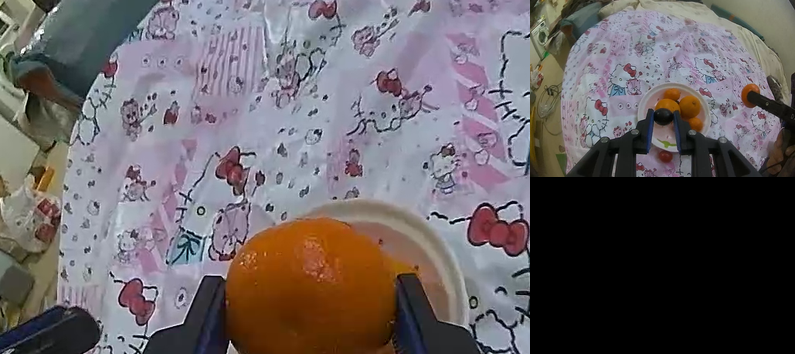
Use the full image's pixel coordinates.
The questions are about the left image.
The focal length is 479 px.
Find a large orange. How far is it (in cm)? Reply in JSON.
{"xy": [310, 299], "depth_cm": 10.3}
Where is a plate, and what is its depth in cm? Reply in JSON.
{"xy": [446, 264], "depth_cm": 27.0}
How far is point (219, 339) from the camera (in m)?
0.100
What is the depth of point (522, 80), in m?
0.324
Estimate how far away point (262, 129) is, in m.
0.475
